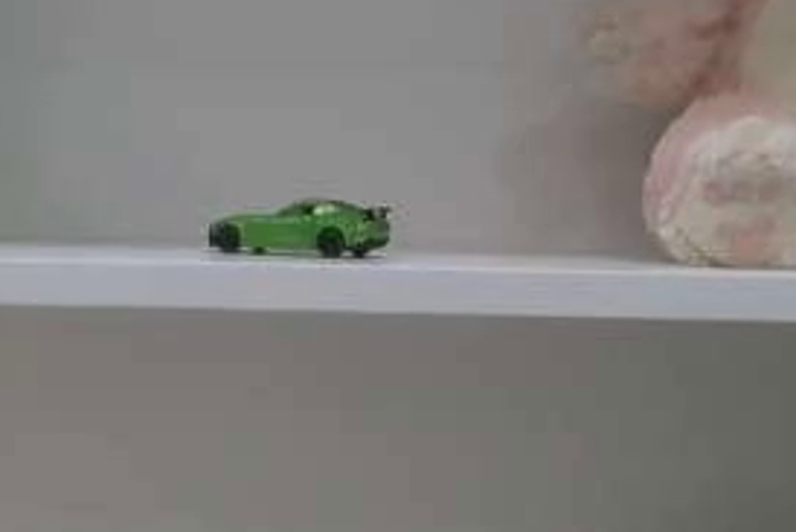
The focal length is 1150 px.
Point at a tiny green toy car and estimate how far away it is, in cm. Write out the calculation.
Position in the image: (329, 228)
Edge pixels: (210, 229), (390, 229)
Size in pixels = 390 - 210 = 180 px
Actual size: about 8.1 cm
Distance from the camera = focal length * actual size / size in pixels = 1150 * 8.1 / 180 = 51.8 cm
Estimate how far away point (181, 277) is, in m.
0.444
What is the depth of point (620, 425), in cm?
69.7
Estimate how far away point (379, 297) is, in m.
0.444
